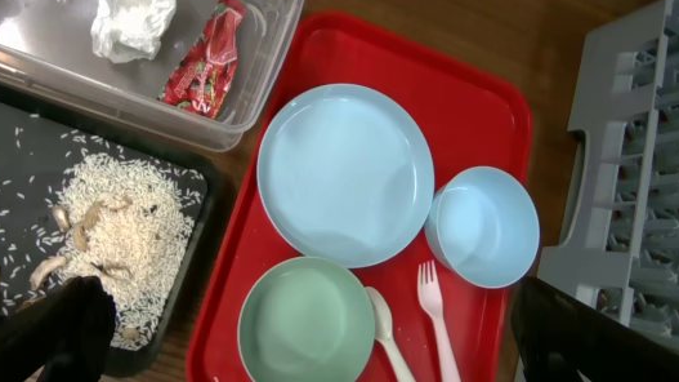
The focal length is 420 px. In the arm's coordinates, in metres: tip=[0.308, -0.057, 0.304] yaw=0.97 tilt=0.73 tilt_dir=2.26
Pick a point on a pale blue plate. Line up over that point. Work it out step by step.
Pale blue plate: pixel (345, 163)
Going straight down, the gripper lands at: (232, 262)
Gap right in the image ≈ 0.111 m
Gap up in the image ≈ 0.100 m
Image right, in the arm's axes = (cos(yaw), sin(yaw)) = (cos(0.97), sin(0.97)) = (0.565, 0.825)
Image up, in the arm's axes = (-sin(yaw), cos(yaw)) = (-0.825, 0.565)
Move = gap right · image right + gap up · image up = 0.111 · (0.565, 0.825) + 0.100 · (-0.825, 0.565) = (-0.020, 0.148) m
Target = tip + move = (0.308, -0.057) + (-0.020, 0.148) = (0.288, 0.091) m
Distance to move = √((-0.020)² + 0.148²) = 0.149 m
Lined up before the move (within 0.02 m)? 0.149 ≥ 0.02, so no
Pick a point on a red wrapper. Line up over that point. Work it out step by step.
Red wrapper: pixel (197, 87)
Going straight down, the gripper lands at: (232, 262)
Gap right in the image ≈ -0.043 m
Gap up in the image ≈ 0.164 m
Image right, in the arm's axes = (cos(yaw), sin(yaw)) = (cos(0.97), sin(0.97)) = (0.565, 0.825)
Image up, in the arm's axes = (-sin(yaw), cos(yaw)) = (-0.825, 0.565)
Move = gap right · image right + gap up · image up = -0.043 · (0.565, 0.825) + 0.164 · (-0.825, 0.565) = (-0.160, 0.057) m
Target = tip + move = (0.308, -0.057) + (-0.160, 0.057) = (0.148, 0.000) m
Distance to move = √((-0.160)² + 0.057²) = 0.170 m
Lined up before the move (within 0.02 m)? 0.170 ≥ 0.02, so no
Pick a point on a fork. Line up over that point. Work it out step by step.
Fork: pixel (429, 279)
Going straight down, the gripper lands at: (232, 262)
Gap right in the image ≈ 0.200 m
Gap up in the image ≈ -0.016 m
Image right, in the arm's axes = (cos(yaw), sin(yaw)) = (cos(0.97), sin(0.97)) = (0.565, 0.825)
Image up, in the arm's axes = (-sin(yaw), cos(yaw)) = (-0.825, 0.565)
Move = gap right · image right + gap up · image up = 0.200 · (0.565, 0.825) + (-0.016) · (-0.825, 0.565) = (0.126, 0.156) m
Target = tip + move = (0.308, -0.057) + (0.126, 0.156) = (0.434, 0.099) m
Distance to move = √(0.126² + 0.156²) = 0.201 m
Lined up before the move (within 0.02 m)? 0.201 ≥ 0.02, so no
